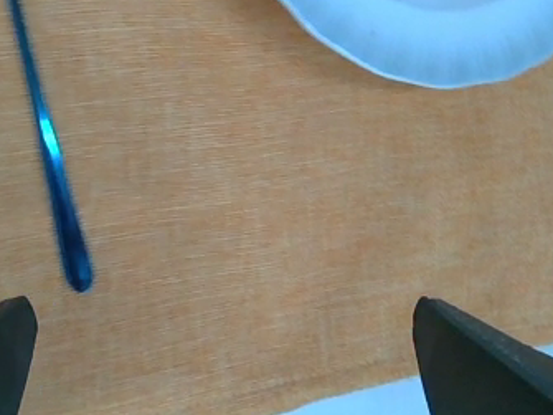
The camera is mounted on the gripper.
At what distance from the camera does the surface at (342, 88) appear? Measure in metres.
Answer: 0.290 m
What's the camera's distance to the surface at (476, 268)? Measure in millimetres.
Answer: 320 mm
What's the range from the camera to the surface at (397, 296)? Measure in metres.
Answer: 0.308 m
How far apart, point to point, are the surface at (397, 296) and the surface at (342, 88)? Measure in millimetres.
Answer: 100 mm
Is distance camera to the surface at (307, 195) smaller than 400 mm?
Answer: Yes
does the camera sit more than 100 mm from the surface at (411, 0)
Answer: Yes
